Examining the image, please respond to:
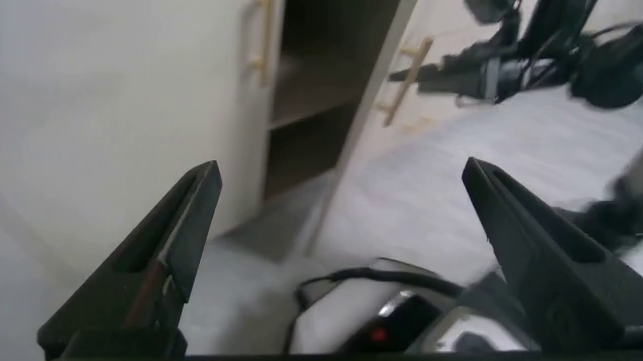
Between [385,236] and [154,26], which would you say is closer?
[154,26]

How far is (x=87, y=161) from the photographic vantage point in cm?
40.6

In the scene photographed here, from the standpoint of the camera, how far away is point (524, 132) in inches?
58.95

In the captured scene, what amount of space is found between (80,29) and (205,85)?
0.523 feet

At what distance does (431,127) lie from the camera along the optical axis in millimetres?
1348

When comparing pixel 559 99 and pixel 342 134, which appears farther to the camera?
pixel 559 99

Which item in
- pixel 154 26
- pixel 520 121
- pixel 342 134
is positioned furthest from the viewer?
pixel 520 121

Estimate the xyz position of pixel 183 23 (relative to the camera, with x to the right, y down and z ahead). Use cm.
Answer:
(-14.8, -16.8, 35.3)

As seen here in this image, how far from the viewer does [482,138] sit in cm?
139.1

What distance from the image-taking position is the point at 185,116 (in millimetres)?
457

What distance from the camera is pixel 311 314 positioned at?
64.6 cm

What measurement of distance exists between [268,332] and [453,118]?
1136 millimetres

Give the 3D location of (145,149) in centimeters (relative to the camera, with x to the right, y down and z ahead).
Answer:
(-24.3, -4.3, 45.4)

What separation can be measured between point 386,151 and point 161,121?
893 mm

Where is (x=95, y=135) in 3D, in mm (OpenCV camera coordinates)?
(-266, -53, 385)

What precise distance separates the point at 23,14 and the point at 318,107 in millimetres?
512

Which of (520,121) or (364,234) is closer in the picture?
(364,234)

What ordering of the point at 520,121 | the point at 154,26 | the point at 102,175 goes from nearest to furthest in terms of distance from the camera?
the point at 154,26 < the point at 102,175 < the point at 520,121

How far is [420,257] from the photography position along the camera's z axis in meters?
1.039

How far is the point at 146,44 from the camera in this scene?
1.123 feet

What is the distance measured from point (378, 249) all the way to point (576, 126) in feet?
4.604

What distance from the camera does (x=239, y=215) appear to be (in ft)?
2.690

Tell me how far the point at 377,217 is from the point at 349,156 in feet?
1.799
